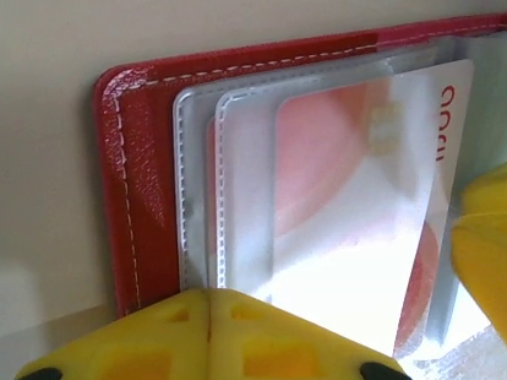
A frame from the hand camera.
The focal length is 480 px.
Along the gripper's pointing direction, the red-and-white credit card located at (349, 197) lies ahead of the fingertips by 1.6 centimeters.
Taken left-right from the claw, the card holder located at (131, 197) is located 1.3 centimeters to the left.
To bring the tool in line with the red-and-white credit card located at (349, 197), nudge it right.
